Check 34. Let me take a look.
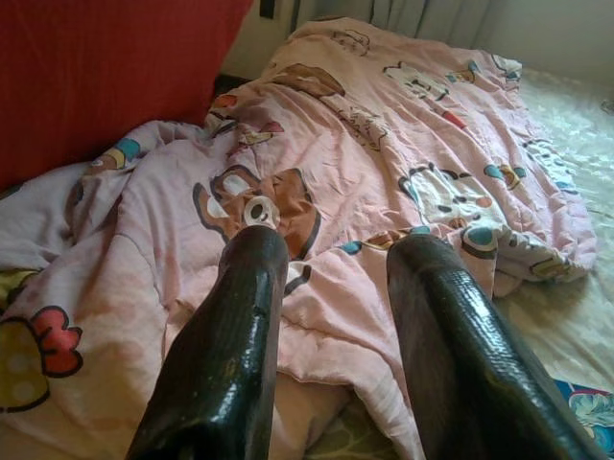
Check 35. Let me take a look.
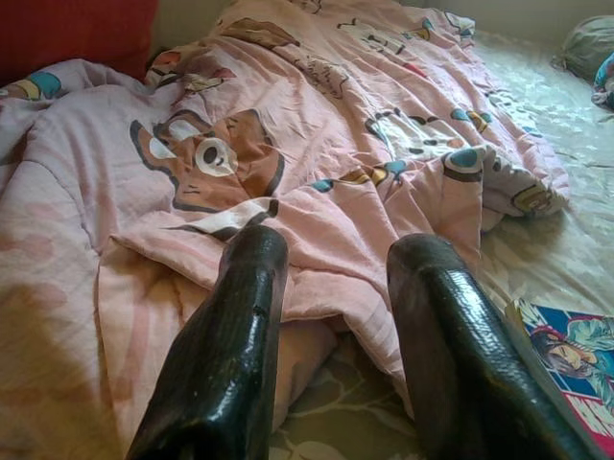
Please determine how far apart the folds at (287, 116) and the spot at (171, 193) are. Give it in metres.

0.248 m

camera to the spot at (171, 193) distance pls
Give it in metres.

0.384 m

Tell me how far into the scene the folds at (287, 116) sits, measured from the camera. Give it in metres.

0.568 m

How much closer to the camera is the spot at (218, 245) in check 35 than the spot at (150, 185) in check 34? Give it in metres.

0.148 m

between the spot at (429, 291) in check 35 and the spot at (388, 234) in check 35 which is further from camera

The spot at (388, 234) in check 35

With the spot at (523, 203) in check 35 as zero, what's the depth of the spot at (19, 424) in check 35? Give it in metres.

-0.273 m

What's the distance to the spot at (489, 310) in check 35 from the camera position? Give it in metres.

0.066 m

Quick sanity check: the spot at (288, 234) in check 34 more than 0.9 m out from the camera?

No

